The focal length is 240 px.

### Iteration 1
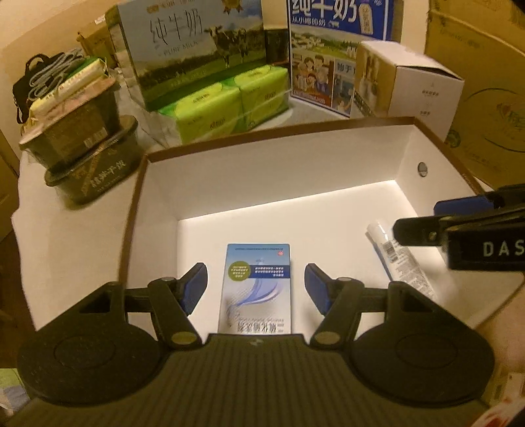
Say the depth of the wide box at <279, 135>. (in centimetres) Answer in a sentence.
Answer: The distance from the camera to the wide box at <279, 135> is 25.7 cm.

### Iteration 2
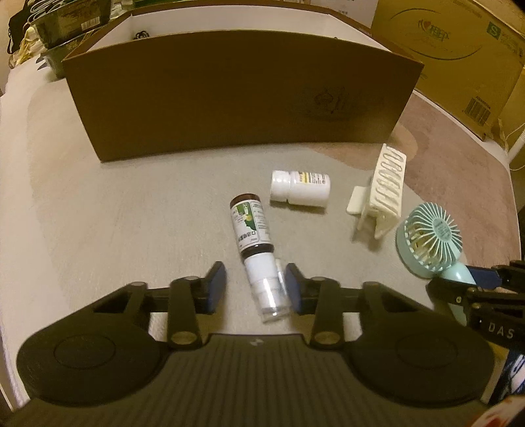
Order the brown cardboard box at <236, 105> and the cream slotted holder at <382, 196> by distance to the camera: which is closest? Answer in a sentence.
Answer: Comparing the brown cardboard box at <236, 105> and the cream slotted holder at <382, 196>, the smaller distance from the camera belongs to the cream slotted holder.
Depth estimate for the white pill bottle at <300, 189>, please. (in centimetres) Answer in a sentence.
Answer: The distance from the camera to the white pill bottle at <300, 189> is 19.0 cm.
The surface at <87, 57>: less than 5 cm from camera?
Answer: no
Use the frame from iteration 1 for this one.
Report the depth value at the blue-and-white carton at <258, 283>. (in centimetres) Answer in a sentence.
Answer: The camera depth at the blue-and-white carton at <258, 283> is 22.3 cm.

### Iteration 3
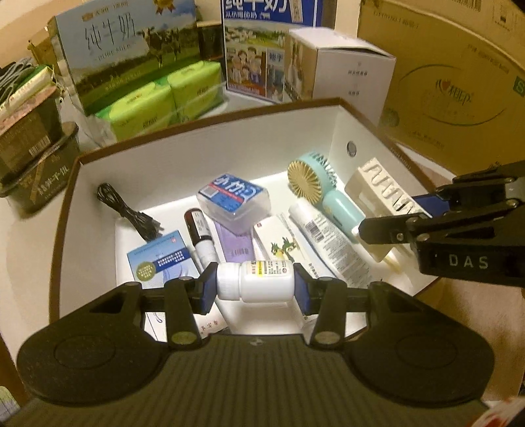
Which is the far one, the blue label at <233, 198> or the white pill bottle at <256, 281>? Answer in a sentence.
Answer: Between the white pill bottle at <256, 281> and the blue label at <233, 198>, the one that lies farther from the camera is the blue label.
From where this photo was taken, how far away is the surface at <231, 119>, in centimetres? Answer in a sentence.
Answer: By my estimate, the surface at <231, 119> is 26.6 cm from the camera.
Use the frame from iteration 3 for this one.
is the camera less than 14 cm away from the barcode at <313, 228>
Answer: no

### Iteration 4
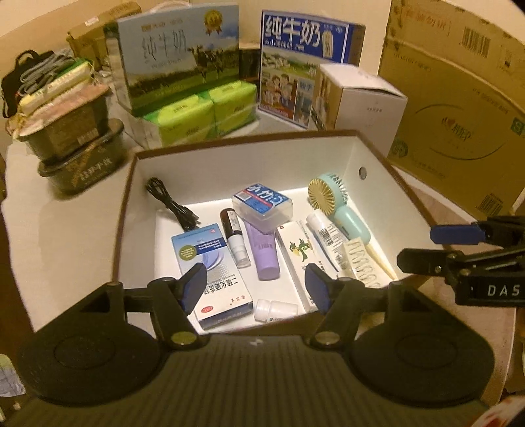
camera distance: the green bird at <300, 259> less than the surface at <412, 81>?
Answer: yes
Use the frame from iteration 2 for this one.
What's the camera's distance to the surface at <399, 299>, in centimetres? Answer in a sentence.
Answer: Seen from the camera, the surface at <399, 299> lies at a depth of 7.6 cm.
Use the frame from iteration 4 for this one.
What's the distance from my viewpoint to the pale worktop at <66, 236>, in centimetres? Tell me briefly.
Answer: The pale worktop at <66, 236> sits 33.7 cm from the camera.
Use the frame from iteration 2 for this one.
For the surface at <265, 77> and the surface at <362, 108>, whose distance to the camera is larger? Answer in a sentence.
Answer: Out of the surface at <265, 77> and the surface at <362, 108>, the one further from the camera is the surface at <362, 108>.
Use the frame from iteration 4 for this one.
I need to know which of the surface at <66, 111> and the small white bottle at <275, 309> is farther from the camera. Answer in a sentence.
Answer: Of the pair the surface at <66, 111> and the small white bottle at <275, 309>, the one farther out is the surface at <66, 111>.
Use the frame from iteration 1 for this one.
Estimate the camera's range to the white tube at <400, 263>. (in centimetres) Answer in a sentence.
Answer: From the lens, the white tube at <400, 263> is about 24.1 cm away.
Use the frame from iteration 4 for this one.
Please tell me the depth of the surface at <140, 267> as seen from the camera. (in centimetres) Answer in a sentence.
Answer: The camera is separated from the surface at <140, 267> by 25.5 cm.
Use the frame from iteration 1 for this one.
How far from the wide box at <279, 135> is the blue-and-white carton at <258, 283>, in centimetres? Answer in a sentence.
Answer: The segment joining the blue-and-white carton at <258, 283> and the wide box at <279, 135> has a length of 15.4 cm.
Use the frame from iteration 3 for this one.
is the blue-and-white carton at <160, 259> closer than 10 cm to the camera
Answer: no
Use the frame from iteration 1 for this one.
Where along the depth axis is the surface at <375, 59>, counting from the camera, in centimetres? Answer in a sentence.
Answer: The camera is separated from the surface at <375, 59> by 26.8 cm.
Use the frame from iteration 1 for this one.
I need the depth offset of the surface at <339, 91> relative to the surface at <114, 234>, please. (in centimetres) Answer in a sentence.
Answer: Along the viewing axis, the surface at <339, 91> lies beyond the surface at <114, 234> by 12.5 cm.
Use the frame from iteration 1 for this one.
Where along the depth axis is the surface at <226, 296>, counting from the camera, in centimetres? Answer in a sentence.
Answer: The distance from the camera to the surface at <226, 296> is 21.7 cm.
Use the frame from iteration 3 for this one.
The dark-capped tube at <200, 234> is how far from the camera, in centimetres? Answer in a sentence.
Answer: Relative to the camera, the dark-capped tube at <200, 234> sits at a depth of 27.1 cm.
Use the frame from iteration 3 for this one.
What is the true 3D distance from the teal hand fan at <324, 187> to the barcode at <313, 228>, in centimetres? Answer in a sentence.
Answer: The barcode at <313, 228> lies at a distance from the teal hand fan at <324, 187> of about 5.1 cm.
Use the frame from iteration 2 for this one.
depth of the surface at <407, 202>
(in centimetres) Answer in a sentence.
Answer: The distance between the lens and the surface at <407, 202> is 22.6 cm.
